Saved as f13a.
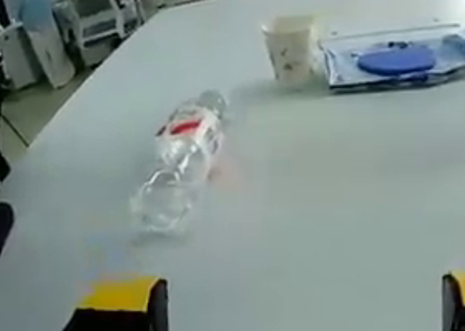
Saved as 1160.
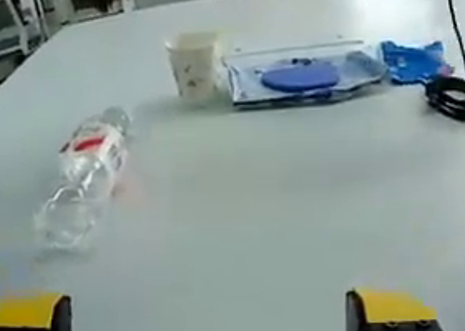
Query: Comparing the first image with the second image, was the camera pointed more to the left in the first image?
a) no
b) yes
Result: b) yes
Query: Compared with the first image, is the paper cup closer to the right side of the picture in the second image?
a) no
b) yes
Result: a) no
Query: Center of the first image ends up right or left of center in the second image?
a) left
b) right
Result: a) left
